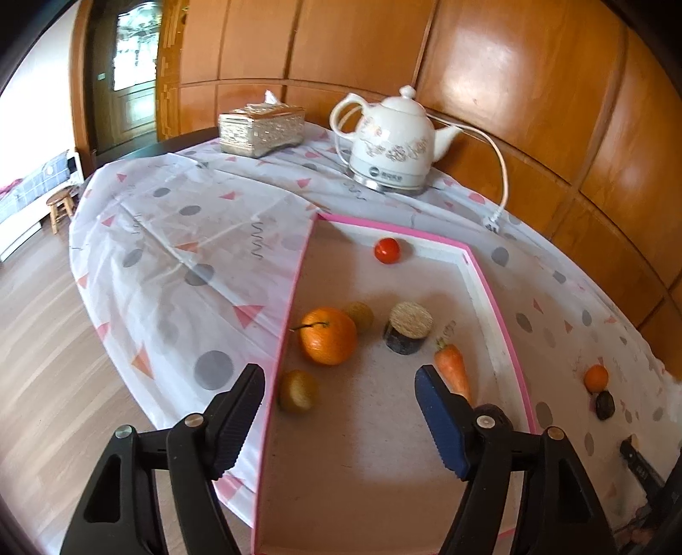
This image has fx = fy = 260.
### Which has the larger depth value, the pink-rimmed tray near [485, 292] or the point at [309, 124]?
the point at [309, 124]

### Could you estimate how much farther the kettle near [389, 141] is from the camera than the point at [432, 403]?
approximately 27.8 centimetres

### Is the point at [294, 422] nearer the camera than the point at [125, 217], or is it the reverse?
the point at [294, 422]

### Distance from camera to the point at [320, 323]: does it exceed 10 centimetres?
yes

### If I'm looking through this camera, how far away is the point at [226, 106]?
approximately 70.1 centimetres

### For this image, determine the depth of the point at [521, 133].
approximately 33.8 centimetres

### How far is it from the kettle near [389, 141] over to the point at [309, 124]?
approximately 33.7 centimetres

